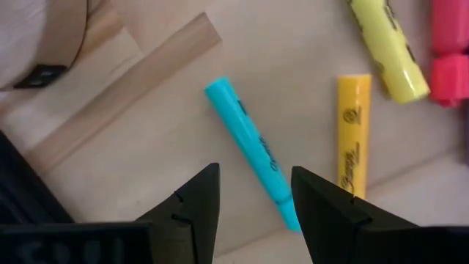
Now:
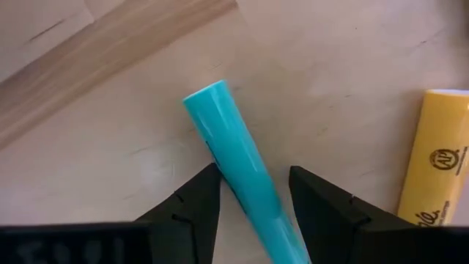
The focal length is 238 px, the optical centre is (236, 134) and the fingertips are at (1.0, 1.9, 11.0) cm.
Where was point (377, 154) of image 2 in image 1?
[319, 120]
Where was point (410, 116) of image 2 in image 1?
[335, 93]
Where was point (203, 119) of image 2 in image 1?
[217, 101]
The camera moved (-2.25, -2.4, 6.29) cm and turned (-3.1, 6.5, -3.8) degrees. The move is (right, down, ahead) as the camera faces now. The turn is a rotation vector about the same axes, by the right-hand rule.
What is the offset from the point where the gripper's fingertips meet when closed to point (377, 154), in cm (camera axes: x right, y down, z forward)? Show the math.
In image 1: (319, 120)
Lens distortion: small
With the camera's turn undone = (319, 120) rotated by (3.1, -6.5, 3.8) degrees = (291, 112)
Parallax in x = 291 - 377 = -86 px
Pixels from centre = 291 - 236 = 55 px
Depth = (focal length · move right - pixels from centre · move ahead) / parallax = (238 · (-2.25) - 55 · 6.29) / (-86) = (-535.5 - 345.95) / (-86) = -881.45 / (-86) = 10.2 cm
Right of the camera = (x - centre x) · depth / focal length = (377 - 236) · 10.2 / 238 = 6.0 cm
Down from the camera = (y - centre y) · depth / focal length = (154 - 134) · 10.2 / 238 = 0.9 cm
From the fingertips = (right, down, depth) - fingertips = (6.0, 0.9, 10.2) - (1.0, 1.9, 11.0) = (5.0, -1.0, -0.8) cm
Is that point where the fingertips would close? no
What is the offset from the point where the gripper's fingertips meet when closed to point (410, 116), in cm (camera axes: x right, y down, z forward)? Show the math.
In image 1: (335, 93)
Lens distortion: small
With the camera's turn undone = (335, 93) rotated by (3.1, -6.5, 3.8) degrees = (308, 87)
Parallax in x = 308 - 410 = -102 px
Pixels from centre = 308 - 236 = 72 px
Depth = (focal length · move right - pixels from centre · move ahead) / parallax = (238 · (-2.25) - 72 · 6.29) / (-102) = (-535.5 - 452.88) / (-102) = -988.38 / (-102) = 9.7 cm
Right of the camera = (x - centre x) · depth / focal length = (410 - 236) · 9.7 / 238 = 7.1 cm
Down from the camera = (y - centre y) · depth / focal length = (116 - 134) · 9.7 / 238 = -0.7 cm
From the fingertips = (right, down, depth) - fingertips = (7.1, -0.7, 9.7) - (1.0, 1.9, 11.0) = (6.1, -2.6, -1.3) cm
Is that point where the fingertips would close? no
